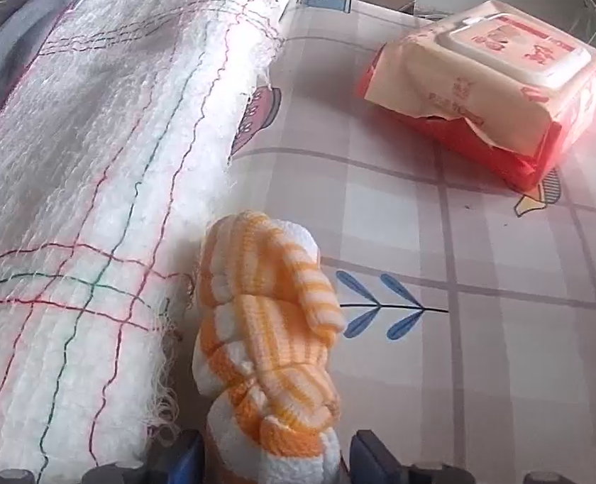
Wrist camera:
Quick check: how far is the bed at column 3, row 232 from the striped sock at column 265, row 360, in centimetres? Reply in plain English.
The bed at column 3, row 232 and the striped sock at column 265, row 360 sit about 11.1 centimetres from each other.

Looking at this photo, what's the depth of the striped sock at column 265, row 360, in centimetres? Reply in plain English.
The striped sock at column 265, row 360 appears at a camera distance of 14.6 centimetres.

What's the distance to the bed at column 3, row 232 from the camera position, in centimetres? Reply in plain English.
The z-distance from the camera to the bed at column 3, row 232 is 17.5 centimetres.

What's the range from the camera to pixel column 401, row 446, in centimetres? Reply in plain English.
Pixel column 401, row 446 is at a depth of 17.8 centimetres.

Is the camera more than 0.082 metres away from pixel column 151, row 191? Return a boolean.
True

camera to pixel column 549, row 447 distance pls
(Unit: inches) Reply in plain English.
Relative to the camera, pixel column 549, row 447 sits at a depth of 7.0 inches.

